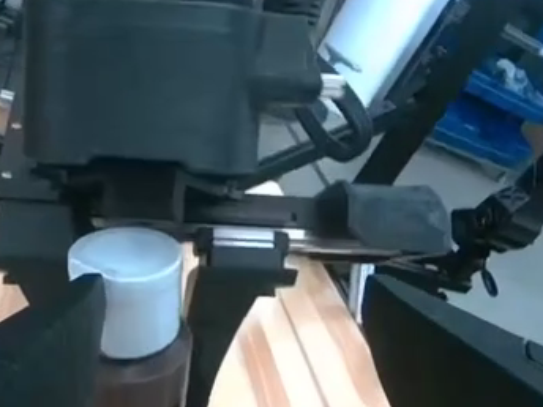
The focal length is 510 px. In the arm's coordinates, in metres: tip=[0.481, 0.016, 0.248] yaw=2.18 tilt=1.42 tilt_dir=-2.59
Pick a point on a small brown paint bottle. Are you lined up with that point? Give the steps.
Small brown paint bottle: pixel (131, 330)
Spot straight below the gripper: (187, 395)
Offset right in the image ≈ -0.020 m
Offset up in the image ≈ -0.002 m
Image right, in the arm's axes = (cos(yaw), sin(yaw)) = (cos(2.18), sin(2.18)) = (-0.572, 0.820)
Image up, in the arm's axes = (-sin(yaw), cos(yaw)) = (-0.820, -0.572)
Move = offset right × image right + offset up × image up = -0.020 × (-0.572, 0.820) + (-0.002) × (-0.820, -0.572) = (0.013, -0.015) m
Goal = tip + move = (0.481, 0.016) + (0.013, -0.015) = (0.494, 0.001) m
Length of the move = √(0.013² + (-0.015)²) = 0.01985 m
Lined up (within 0.02 m)? 0.01985 < 0.02, so yes
